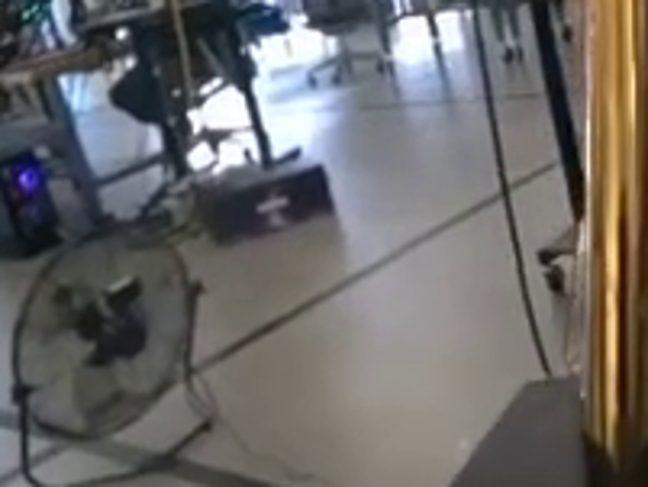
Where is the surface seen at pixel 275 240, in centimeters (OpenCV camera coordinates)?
(-17.5, -1.3, 425.0)

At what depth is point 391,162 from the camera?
4902 millimetres

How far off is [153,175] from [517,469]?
16.145 feet

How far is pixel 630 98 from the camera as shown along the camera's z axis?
0.301 feet

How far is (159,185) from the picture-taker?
16.080ft

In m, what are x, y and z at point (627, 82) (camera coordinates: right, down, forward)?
(0.027, -0.015, 0.092)

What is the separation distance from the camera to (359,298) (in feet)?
11.19

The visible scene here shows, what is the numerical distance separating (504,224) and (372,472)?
153.5cm

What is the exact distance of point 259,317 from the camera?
346.2 centimetres

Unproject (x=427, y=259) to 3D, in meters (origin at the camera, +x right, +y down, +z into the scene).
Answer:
(0.360, 0.055, 3.562)

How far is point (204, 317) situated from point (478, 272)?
947mm

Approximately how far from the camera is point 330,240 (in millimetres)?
4055

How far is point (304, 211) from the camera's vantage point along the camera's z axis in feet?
14.75

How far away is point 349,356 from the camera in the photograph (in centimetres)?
298.9

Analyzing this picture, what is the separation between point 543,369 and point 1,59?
10.798 feet

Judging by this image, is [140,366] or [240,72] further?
[240,72]

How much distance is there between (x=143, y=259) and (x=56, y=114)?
222.0 centimetres

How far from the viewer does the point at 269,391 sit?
9.555 ft

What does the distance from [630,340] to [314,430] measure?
101.49 inches
